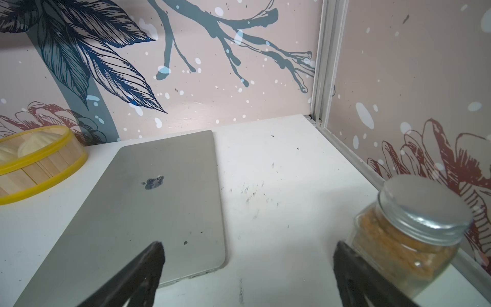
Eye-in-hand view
**Give the depth of the silver laptop relative to the camera. A rough figure will do.**
Estimated at 27 centimetres.

**Work out how far left or right the silver laptop is from the claw. A rough figure will do.**
Close to 15 centimetres left.

